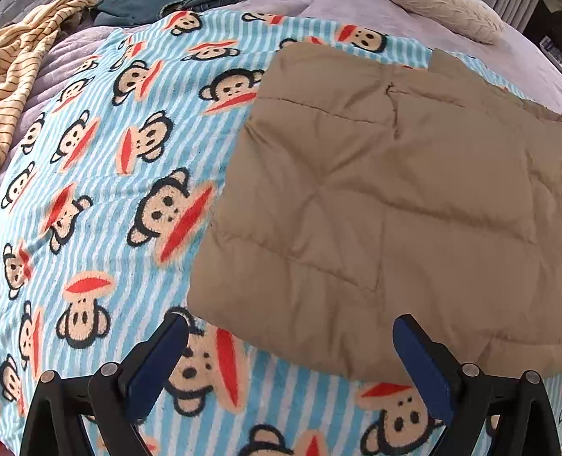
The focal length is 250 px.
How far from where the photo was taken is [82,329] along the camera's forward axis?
157mm

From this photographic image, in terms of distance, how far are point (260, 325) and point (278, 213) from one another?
70 mm

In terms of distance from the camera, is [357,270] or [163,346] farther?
[357,270]

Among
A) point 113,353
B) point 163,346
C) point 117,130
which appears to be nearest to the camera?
point 163,346

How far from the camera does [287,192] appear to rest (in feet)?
0.533

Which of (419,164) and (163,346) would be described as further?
(419,164)

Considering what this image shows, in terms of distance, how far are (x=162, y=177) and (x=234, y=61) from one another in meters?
0.177

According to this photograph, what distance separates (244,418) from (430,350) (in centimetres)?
13.6

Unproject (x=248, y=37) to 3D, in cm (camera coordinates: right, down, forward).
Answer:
(-4.8, -27.0, 28.0)

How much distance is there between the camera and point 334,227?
15.5cm

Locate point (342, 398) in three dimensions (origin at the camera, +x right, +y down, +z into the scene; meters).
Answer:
(0.042, 0.117, 0.141)

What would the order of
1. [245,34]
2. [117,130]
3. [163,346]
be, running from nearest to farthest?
[163,346], [117,130], [245,34]

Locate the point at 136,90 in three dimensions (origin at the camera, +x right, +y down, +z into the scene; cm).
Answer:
(-18.2, -17.6, 24.5)

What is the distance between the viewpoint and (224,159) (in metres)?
0.213

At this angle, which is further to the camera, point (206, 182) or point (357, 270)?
point (206, 182)

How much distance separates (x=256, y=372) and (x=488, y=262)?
0.184 metres

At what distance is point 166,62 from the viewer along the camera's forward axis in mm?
259

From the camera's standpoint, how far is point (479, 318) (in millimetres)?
127

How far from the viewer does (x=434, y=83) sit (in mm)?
191

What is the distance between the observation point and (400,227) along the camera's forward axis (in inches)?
5.99

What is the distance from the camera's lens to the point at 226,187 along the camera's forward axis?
0.556 feet

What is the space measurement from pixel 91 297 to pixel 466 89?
1.360ft

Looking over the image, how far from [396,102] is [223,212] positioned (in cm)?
16.9
